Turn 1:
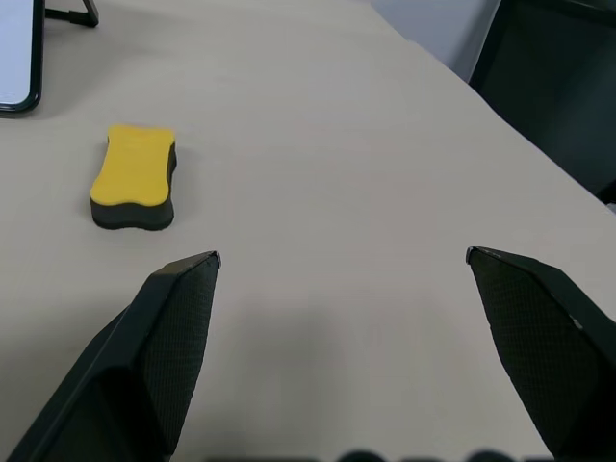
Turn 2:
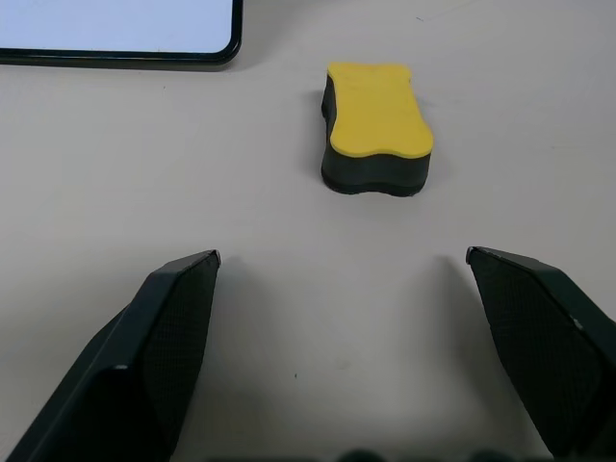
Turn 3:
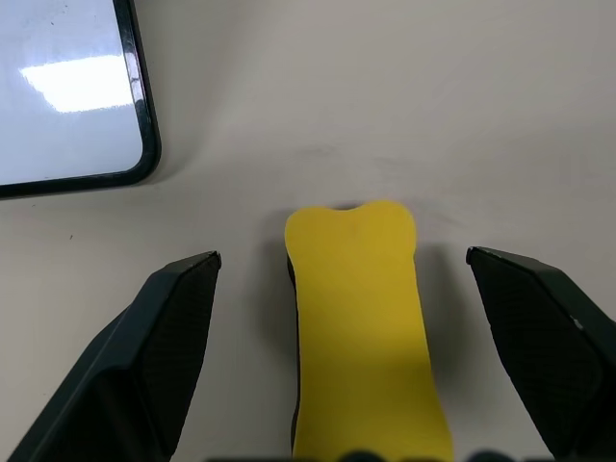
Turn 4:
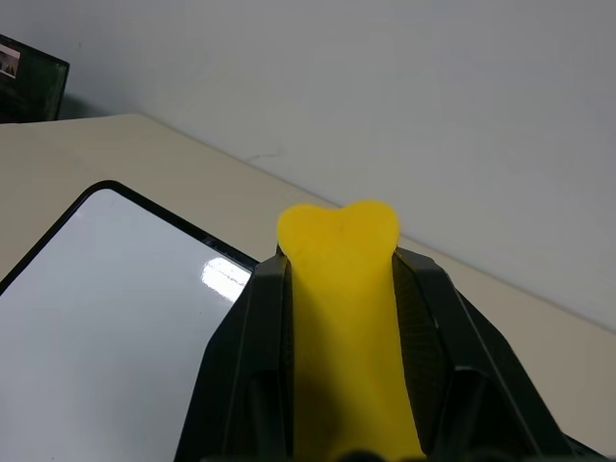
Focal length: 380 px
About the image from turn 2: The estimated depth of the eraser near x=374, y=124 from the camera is one hundred twenty-one millimetres.
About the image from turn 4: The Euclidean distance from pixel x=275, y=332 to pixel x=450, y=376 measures thirty millimetres.
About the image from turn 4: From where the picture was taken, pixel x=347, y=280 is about ninety-four millimetres away.
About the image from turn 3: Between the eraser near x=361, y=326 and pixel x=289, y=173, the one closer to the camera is the eraser near x=361, y=326.
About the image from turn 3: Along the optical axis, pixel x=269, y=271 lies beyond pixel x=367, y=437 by twenty-nine millimetres.
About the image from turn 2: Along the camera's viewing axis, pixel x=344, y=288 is one hundred five millimetres out.
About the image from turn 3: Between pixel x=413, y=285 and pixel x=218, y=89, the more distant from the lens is pixel x=218, y=89.
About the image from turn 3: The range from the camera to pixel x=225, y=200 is one hundred seventeen millimetres.
